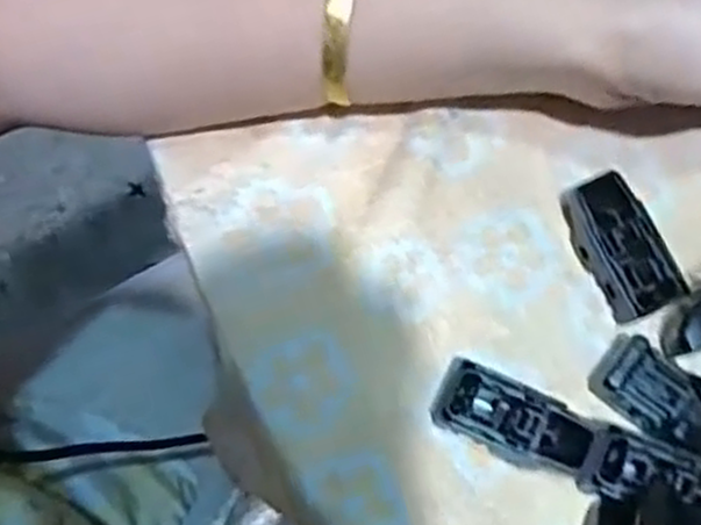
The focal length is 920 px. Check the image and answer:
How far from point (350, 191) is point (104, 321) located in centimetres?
30.6

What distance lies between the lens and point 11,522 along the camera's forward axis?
393mm

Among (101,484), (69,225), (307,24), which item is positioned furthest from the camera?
(69,225)

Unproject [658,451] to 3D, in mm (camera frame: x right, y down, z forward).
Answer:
(96, 59, 287)

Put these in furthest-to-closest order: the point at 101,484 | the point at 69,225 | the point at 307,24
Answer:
the point at 69,225 > the point at 101,484 > the point at 307,24

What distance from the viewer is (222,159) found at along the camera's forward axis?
12.98 inches

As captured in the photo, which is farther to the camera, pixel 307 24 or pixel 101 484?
pixel 101 484

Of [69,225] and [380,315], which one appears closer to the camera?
[380,315]

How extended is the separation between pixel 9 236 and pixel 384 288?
97.5cm

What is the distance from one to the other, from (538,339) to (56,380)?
33.8cm

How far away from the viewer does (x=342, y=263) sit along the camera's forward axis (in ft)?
1.026

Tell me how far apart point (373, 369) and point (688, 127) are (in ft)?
0.490

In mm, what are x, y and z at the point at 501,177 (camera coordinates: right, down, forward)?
(54, -30, 327)

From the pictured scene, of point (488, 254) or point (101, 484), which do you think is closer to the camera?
point (488, 254)

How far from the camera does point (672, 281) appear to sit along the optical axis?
0.997 ft

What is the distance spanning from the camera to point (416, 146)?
0.327 metres

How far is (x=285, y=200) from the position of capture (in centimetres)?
32.4

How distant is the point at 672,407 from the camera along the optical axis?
0.963 ft

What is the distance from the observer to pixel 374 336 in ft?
1.006

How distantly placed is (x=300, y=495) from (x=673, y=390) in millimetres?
126

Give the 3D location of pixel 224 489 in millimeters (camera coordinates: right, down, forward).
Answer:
(-79, 143, 579)

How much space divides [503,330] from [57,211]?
0.965 metres

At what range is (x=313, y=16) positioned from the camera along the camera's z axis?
0.957ft
